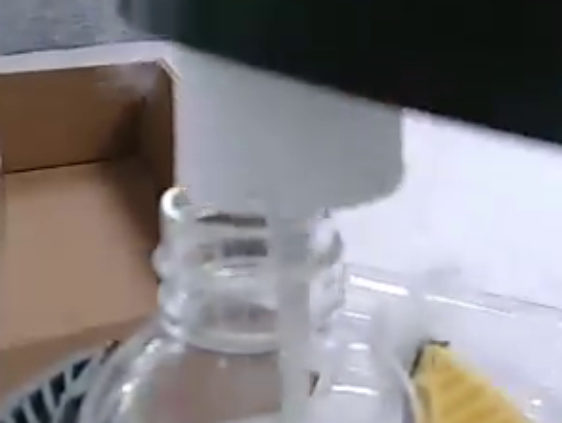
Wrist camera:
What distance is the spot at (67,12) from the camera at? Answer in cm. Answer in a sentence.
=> Measured from the camera, the spot at (67,12) is 47.4 centimeters away.
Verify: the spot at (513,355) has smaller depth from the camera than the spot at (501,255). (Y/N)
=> Y.
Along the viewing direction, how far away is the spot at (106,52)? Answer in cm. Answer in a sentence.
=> Measured from the camera, the spot at (106,52) is 49.3 centimeters away.
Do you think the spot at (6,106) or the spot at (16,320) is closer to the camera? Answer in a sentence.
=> Of the spot at (6,106) and the spot at (16,320), the camera is closer to the spot at (16,320).
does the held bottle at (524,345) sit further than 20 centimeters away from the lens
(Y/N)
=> Y.
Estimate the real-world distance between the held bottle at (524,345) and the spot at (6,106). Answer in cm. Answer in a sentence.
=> Between the held bottle at (524,345) and the spot at (6,106), the distance is 23.4 centimeters.
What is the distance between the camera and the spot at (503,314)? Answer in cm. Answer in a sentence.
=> The camera is separated from the spot at (503,314) by 36.1 centimeters.
